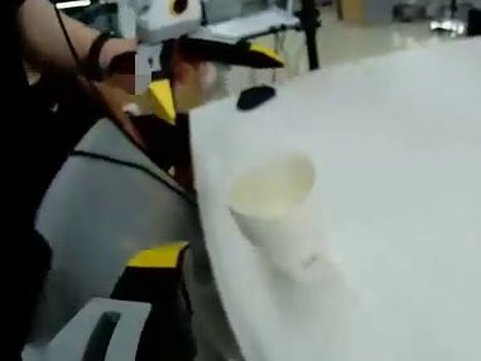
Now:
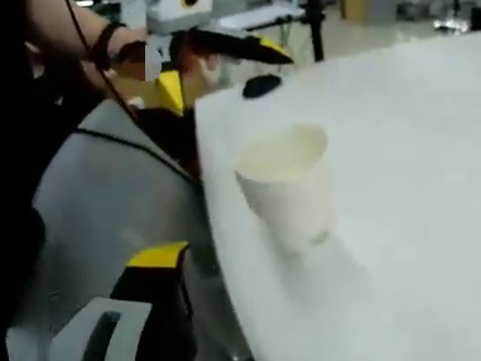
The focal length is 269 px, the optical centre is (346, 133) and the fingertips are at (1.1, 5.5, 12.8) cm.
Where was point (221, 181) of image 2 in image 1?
[215, 197]
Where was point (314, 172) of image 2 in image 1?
[305, 205]
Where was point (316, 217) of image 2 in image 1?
[307, 243]
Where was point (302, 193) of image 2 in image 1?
[293, 225]
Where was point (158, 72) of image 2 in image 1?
[148, 82]
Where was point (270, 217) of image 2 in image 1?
[262, 243]
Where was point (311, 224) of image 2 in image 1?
[302, 249]
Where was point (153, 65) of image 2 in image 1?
[143, 76]
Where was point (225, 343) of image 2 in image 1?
[221, 349]
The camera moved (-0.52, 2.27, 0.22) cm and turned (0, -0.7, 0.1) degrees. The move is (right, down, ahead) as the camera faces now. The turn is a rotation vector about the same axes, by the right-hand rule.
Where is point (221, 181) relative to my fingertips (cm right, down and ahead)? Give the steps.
In image 1: (215, 197)
Lens distortion: too large to triangulate
Depth: about 32.6 cm
Right of the camera: about -16.6 cm
Down from the camera: about 6.4 cm
Offset = (right, down, depth) - fingertips = (-16.6, 6.4, 32.6) - (1.1, 5.5, 12.8) = (-17.7, 0.9, 19.8) cm
Between the fingers? no
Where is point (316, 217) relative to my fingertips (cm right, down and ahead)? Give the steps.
In image 1: (307, 243)
Lens distortion: too large to triangulate
Depth: about 18.5 cm
Right of the camera: about -2.1 cm
Down from the camera: about 6.0 cm
Offset = (right, down, depth) - fingertips = (-2.1, 6.0, 18.5) - (1.1, 5.5, 12.8) = (-3.2, 0.5, 5.7) cm
Between the fingers? no
